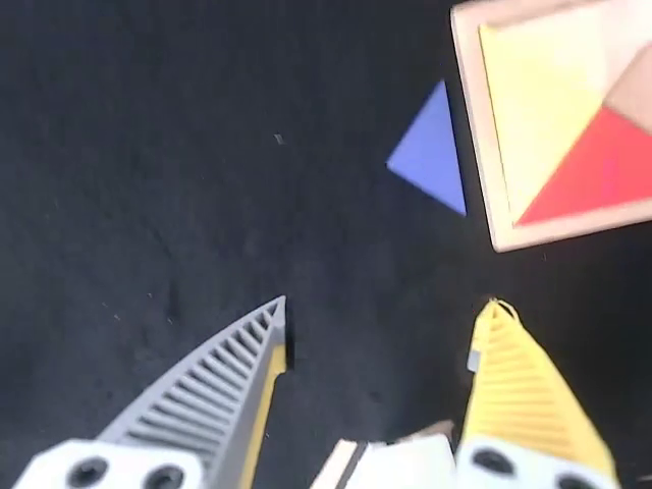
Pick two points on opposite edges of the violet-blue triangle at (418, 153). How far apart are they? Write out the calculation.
Physical span ≈ 3.3 cm
Endpoints: (388, 158), (456, 147)
Span in the image = √((456 − 388)² + (158 − 147)²) = 69 px
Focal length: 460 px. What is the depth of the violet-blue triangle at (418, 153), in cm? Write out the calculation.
Depth = focal length × physical span ÷ span in the image = 460 × 3.3 ÷ 69 = 22.0 cm
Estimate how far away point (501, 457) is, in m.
0.074
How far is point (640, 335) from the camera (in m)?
0.249
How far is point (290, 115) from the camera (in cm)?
23.2
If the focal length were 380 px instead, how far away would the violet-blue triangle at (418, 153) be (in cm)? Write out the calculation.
Depth = focal length × physical span ÷ span in the image = 380 × 3.3 ÷ 69 = 18.2 cm
